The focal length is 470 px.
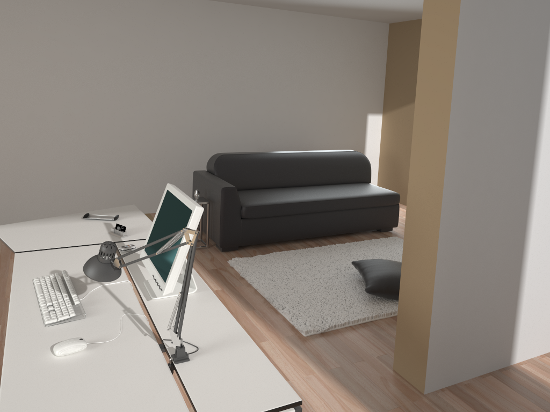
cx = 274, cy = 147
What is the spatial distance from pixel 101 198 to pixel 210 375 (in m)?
4.42

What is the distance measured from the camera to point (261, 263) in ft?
13.9

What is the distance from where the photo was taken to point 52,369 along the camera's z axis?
150 cm

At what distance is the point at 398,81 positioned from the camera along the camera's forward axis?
6891 mm

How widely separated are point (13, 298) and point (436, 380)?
2168mm

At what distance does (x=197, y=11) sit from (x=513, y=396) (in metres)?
4.90

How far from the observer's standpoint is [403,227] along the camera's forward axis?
5689 millimetres

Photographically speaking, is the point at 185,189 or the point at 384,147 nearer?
the point at 185,189

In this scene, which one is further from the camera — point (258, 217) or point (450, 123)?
point (258, 217)

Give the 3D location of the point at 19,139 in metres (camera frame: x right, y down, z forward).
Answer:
(-2.74, -0.09, 5.06)

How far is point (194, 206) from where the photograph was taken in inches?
75.2

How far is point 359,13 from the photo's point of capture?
627 cm

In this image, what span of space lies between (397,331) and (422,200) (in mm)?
812

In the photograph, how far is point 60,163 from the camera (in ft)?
17.3

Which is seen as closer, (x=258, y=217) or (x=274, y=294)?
(x=274, y=294)

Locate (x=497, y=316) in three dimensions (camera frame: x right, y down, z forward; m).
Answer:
(1.29, 0.98, 2.75)

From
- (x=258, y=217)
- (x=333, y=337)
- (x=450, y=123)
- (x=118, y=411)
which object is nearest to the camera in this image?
(x=118, y=411)

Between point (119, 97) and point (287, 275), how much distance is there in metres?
2.92

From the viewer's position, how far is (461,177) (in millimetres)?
2459

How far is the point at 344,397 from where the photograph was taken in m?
2.50

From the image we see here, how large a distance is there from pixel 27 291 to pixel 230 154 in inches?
131

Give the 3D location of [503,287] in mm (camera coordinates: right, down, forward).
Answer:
(1324, 813, 2738)

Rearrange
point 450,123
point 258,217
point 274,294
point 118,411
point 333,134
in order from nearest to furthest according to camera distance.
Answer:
1. point 118,411
2. point 450,123
3. point 274,294
4. point 258,217
5. point 333,134
